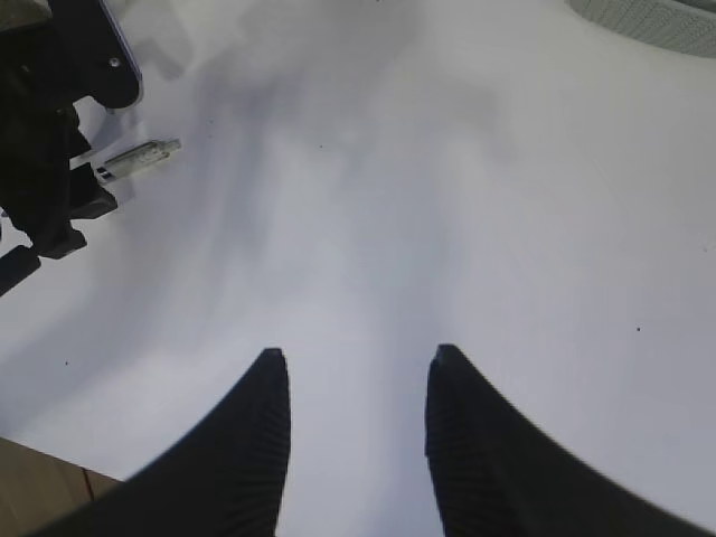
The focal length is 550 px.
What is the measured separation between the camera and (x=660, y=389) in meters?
0.350

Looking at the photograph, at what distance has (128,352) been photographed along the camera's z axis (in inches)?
16.14

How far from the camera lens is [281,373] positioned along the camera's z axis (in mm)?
107

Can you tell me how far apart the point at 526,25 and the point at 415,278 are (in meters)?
0.186

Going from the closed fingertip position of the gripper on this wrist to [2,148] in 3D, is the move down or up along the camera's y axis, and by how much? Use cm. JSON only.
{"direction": "up", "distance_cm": 7.0}

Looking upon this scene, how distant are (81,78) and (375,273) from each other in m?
0.213

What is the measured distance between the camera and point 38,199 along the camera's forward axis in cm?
27.3

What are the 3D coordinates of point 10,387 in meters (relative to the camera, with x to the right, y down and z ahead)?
(-0.269, 0.108, 0.425)

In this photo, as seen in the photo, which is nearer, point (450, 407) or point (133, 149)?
point (450, 407)

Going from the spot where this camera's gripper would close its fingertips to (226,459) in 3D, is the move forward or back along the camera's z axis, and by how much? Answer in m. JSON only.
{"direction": "back", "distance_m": 0.044}

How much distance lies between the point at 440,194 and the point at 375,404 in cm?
15.2

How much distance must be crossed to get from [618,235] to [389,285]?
0.152 meters

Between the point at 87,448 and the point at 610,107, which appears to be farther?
the point at 87,448

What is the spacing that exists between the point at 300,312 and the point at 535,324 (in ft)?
0.526

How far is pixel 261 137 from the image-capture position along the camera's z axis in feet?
1.309

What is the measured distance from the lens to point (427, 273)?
376 mm

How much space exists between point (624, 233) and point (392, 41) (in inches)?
7.98

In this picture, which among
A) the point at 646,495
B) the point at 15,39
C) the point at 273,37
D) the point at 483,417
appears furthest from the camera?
the point at 273,37

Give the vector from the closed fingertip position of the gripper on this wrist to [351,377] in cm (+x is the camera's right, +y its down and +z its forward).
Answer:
(-0.5, 6.5, 26.1)

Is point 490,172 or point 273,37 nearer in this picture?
point 490,172

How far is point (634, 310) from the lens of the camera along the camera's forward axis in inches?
13.95

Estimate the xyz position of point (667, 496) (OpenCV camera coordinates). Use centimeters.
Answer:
(19.3, 15.7, 34.8)

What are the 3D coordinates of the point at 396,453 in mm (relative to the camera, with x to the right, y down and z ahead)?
(25, 141, 376)

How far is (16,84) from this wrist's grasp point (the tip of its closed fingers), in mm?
216

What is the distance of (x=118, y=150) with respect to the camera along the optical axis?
417mm

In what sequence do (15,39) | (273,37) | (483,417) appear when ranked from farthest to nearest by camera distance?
1. (273,37)
2. (15,39)
3. (483,417)

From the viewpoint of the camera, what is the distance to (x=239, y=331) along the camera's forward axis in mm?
396
